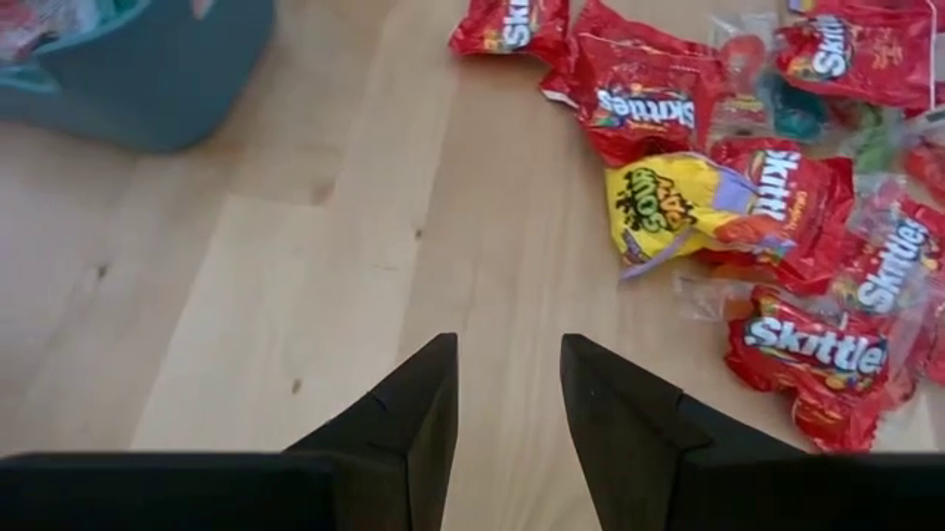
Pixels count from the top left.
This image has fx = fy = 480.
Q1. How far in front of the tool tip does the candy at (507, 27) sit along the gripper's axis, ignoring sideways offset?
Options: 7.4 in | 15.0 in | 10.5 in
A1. 7.4 in

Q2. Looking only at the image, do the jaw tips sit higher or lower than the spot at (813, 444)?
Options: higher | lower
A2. higher

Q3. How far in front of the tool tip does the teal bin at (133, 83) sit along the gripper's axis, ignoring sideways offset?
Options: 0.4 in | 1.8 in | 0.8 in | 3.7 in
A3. 3.7 in

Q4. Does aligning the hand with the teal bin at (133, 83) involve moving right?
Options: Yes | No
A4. No

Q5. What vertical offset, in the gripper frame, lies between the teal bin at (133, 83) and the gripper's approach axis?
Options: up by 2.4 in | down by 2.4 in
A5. up by 2.4 in

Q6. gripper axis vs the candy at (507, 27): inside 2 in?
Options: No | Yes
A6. No

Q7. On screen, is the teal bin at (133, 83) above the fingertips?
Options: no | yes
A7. yes

